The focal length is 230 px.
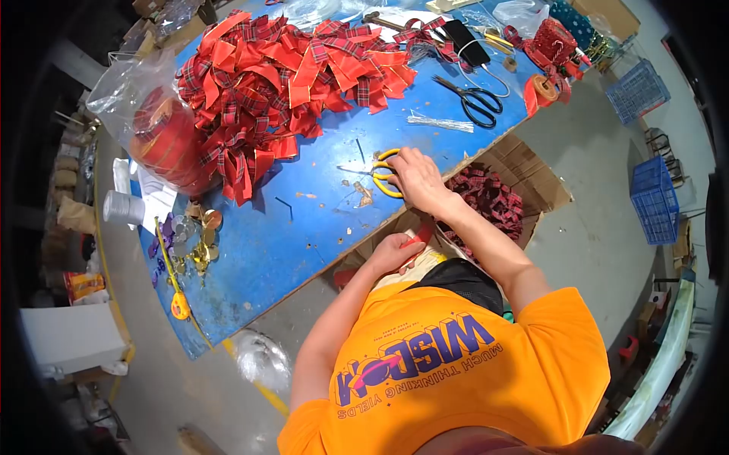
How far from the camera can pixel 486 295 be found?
42.4 cm

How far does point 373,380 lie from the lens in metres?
0.208

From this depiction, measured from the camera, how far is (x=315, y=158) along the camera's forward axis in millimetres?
476

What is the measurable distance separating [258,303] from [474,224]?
461 millimetres

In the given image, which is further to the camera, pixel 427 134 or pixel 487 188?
pixel 487 188

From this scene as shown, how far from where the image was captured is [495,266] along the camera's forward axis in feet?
1.214

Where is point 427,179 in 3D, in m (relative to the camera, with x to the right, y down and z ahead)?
(0.100, -0.080, 0.387)

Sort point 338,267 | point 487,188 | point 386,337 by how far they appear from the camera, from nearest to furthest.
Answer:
point 386,337, point 338,267, point 487,188

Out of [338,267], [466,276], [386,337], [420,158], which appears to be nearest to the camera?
[386,337]

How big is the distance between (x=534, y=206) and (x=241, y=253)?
45.57 inches

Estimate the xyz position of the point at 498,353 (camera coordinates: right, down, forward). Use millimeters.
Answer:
(133, 132, 187)

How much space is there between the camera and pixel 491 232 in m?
0.366

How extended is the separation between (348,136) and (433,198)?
23.3cm

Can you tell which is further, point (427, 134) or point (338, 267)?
point (338, 267)

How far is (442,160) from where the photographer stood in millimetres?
468

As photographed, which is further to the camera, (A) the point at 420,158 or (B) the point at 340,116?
(B) the point at 340,116

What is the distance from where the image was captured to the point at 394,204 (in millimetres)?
457

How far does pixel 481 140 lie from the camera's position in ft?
1.520

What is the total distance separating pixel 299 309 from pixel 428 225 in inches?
34.24

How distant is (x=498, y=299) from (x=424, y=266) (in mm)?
184

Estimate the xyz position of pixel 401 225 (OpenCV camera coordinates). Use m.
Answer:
(0.075, -0.001, 0.535)

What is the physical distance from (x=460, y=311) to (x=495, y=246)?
168mm

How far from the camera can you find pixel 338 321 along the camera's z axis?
1.275 feet
